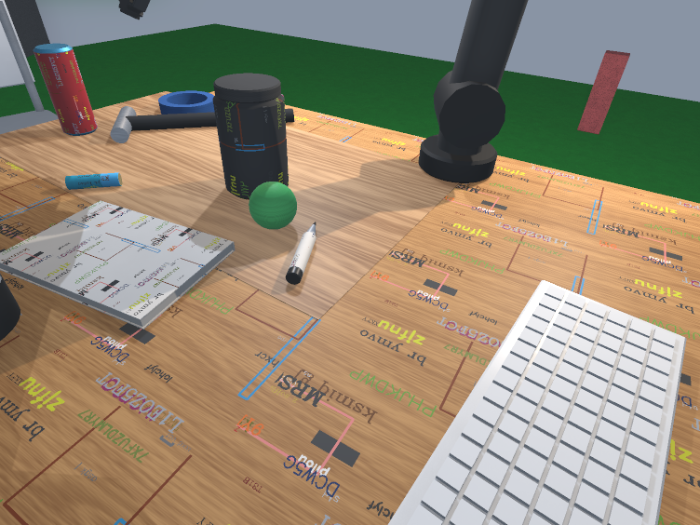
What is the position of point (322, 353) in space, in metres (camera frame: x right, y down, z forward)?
(-0.024, 0.079, 0.374)

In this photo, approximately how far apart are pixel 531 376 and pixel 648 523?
0.112 meters

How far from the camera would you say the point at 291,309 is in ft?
1.364

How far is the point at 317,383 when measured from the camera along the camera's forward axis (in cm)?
34.8

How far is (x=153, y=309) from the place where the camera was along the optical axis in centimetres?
39.1

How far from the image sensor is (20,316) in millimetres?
395

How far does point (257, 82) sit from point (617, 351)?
0.475m

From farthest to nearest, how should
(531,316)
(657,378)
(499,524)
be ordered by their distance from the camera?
(531,316) > (657,378) > (499,524)

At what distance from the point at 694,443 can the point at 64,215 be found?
0.673 m

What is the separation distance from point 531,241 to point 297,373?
1.107ft

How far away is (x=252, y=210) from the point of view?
0.496 meters

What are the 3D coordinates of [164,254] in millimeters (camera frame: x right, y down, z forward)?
(-196, -8, 456)

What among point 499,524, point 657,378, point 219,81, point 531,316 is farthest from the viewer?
point 219,81

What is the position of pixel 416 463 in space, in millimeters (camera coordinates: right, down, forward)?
(46, 139, 299)

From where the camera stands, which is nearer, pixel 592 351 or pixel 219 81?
pixel 592 351

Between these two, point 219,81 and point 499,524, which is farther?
point 219,81

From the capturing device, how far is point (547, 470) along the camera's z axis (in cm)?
28.4

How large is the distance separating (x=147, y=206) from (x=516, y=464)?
1.656 ft

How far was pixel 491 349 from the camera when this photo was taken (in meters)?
0.385

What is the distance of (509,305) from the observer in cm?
43.2

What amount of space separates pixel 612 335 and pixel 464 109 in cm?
34.9

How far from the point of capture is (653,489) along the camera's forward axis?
0.276 metres
